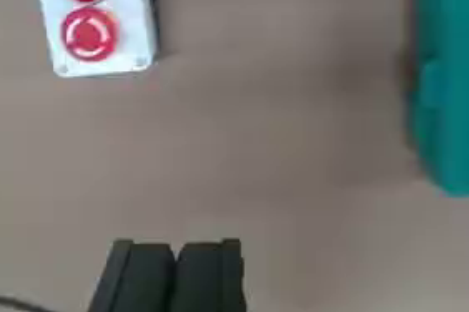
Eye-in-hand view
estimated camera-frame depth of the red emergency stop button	44.1 centimetres
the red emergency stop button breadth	4.0 centimetres
